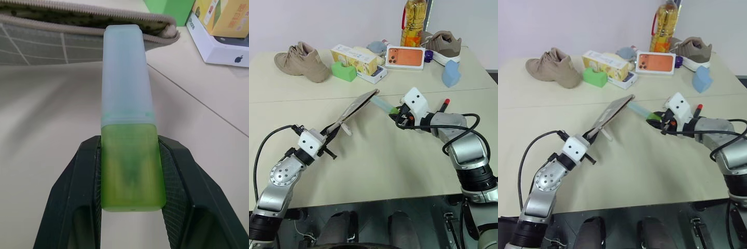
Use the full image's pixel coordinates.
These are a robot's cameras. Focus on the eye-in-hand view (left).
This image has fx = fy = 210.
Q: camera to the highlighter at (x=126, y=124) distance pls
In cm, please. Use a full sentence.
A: The depth of the highlighter at (x=126, y=124) is 9.0 centimetres.
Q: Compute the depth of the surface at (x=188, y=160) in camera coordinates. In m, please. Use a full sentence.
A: The distance between the lens and the surface at (x=188, y=160) is 0.072 metres.
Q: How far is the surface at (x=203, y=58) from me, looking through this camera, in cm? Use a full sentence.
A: The z-distance from the camera to the surface at (x=203, y=58) is 32.2 centimetres.
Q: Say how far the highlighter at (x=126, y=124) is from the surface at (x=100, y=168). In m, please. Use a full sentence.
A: The 3D distance between the highlighter at (x=126, y=124) and the surface at (x=100, y=168) comes to 0.023 metres.
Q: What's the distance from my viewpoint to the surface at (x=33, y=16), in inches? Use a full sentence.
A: The range from the camera to the surface at (x=33, y=16) is 5.3 inches.
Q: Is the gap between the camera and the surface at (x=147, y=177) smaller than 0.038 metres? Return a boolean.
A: false
